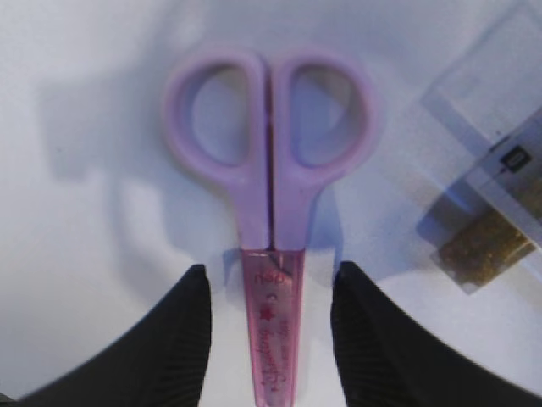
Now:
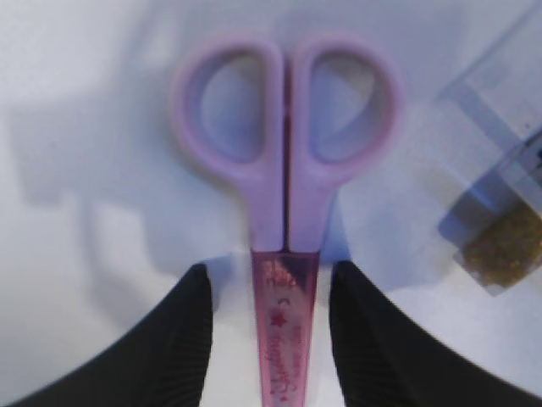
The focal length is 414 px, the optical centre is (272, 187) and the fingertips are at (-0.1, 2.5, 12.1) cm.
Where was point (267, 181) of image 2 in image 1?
[252, 184]
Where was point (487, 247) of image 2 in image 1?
[461, 247]
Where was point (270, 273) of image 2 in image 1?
[258, 270]
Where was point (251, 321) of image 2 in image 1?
[243, 316]
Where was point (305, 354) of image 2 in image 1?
[293, 347]
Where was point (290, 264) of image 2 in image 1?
[276, 261]
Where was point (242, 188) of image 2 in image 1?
[230, 191]
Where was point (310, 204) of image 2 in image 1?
[293, 206]
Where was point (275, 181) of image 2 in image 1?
[260, 184]
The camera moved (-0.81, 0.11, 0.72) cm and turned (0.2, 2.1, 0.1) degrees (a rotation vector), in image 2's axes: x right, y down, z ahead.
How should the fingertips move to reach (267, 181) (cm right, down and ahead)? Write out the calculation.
In image 1: (252, 184)
Lens distortion: small
Corrected for the turn = (252, 184) rotated by (-0.2, -2.1, -0.1) degrees = (237, 185)
Parallax in x = 237 - 267 = -30 px
Pixels from centre = 237 - 272 = -35 px
Depth = (focal length * move right - pixels from centre * move ahead) / parallax = (414 * (-0.81) - (-35) * 0.72) / (-30) = (-335.34 - (-25.2)) / (-30) = -310.14 / (-30) = 10.3 cm
Right of the camera = (x - centre x) * depth / focal length = (267 - 272) * 10.3 / 414 = -0.1 cm
Down from the camera = (y - centre y) * depth / focal length = (181 - 187) * 10.3 / 414 = -0.1 cm
Offset = (right, down, depth) - fingertips = (-0.1, -0.1, 10.3) - (-0.1, 2.5, 12.1) = (0.0, -2.6, -1.8) cm
Would the fingertips close on that exact spot? no
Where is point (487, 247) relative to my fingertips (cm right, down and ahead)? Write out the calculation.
In image 1: (461, 247)
Lens distortion: small
Corrected for the turn = (461, 247) rotated by (-0.2, -2.1, -0.1) degrees = (443, 247)
Parallax in x = 443 - 487 = -44 px
Pixels from centre = 443 - 272 = 171 px
Depth = (focal length * move right - pixels from centre * move ahead) / parallax = (414 * (-0.81) - 171 * 0.72) / (-44) = (-335.34 - 123.12) / (-44) = -458.46 / (-44) = 10.4 cm
Right of the camera = (x - centre x) * depth / focal length = (487 - 272) * 10.4 / 414 = 5.4 cm
Down from the camera = (y - centre y) * depth / focal length = (247 - 187) * 10.4 / 414 = 1.5 cm
Offset = (right, down, depth) - fingertips = (5.4, 1.5, 10.4) - (-0.1, 2.5, 12.1) = (5.5, -1.0, -1.7) cm
Would the fingertips close on that exact spot? no
